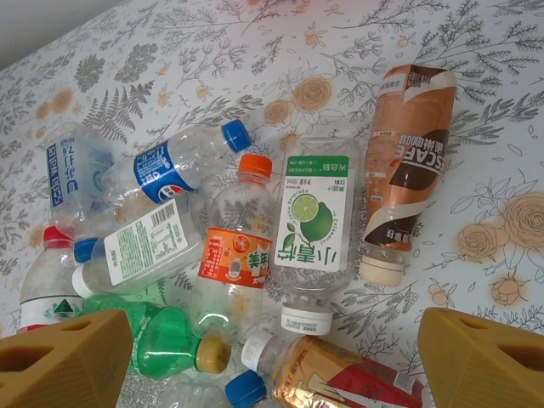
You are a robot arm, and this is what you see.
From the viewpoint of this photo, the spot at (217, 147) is 0.330 m away.
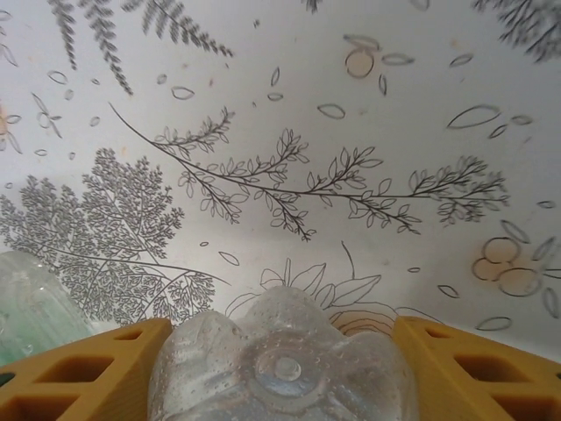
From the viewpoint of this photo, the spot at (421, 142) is 0.091 m away.
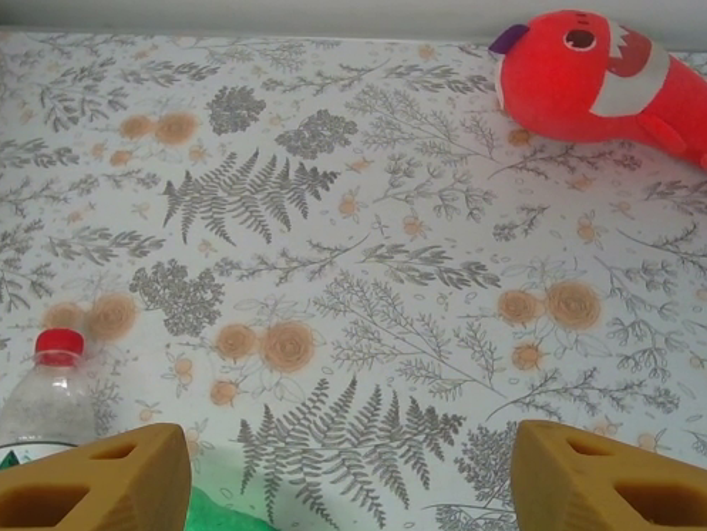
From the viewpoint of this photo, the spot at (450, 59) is 0.546 m away.
